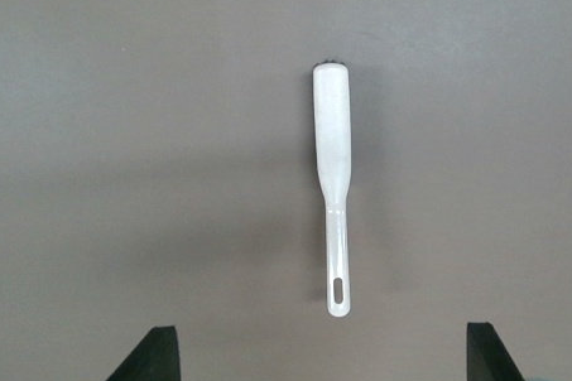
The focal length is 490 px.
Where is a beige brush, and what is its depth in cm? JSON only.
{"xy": [331, 146], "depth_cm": 53.7}
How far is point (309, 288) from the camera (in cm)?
61.6
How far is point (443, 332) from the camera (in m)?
0.63
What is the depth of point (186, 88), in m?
0.58
